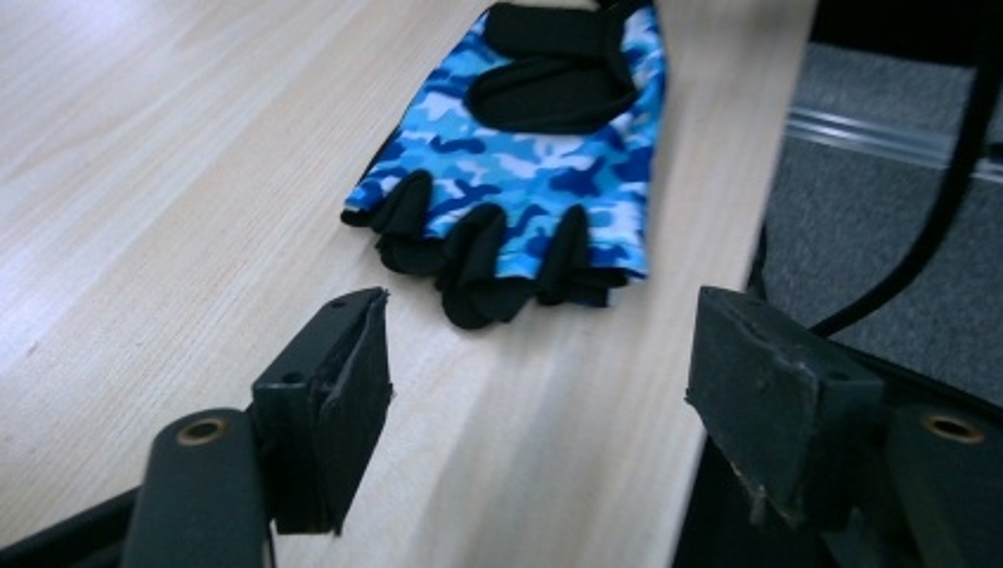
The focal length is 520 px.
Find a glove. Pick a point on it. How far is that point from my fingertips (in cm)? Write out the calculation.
Where the fingertips would meet: at (545, 318), depth ~ 11.4 cm
Glove: at (500, 195), depth ~ 15.3 cm
Forward = object depth - fingertip depth = 15.3 - 11.4 = 3.9 cm
Right of the fingertips ~ -1.0 cm
Down from the fingertips ~ -3.4 cm
Distance = sqrt(forward**2 + right**2 + down**2) = sqrt(3.9**2 + (-1.0)**2 + (-3.4)**2) = 5.3 cm
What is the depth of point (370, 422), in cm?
8.5
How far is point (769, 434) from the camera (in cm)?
7.4
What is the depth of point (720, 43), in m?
0.21
